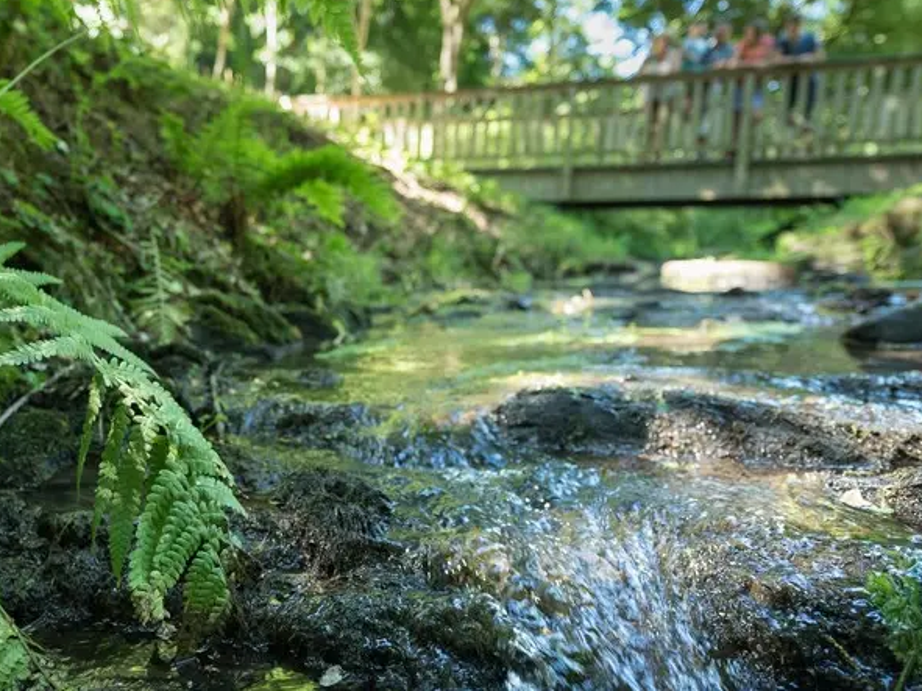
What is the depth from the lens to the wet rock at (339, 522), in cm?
196.0
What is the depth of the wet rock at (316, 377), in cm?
370.3
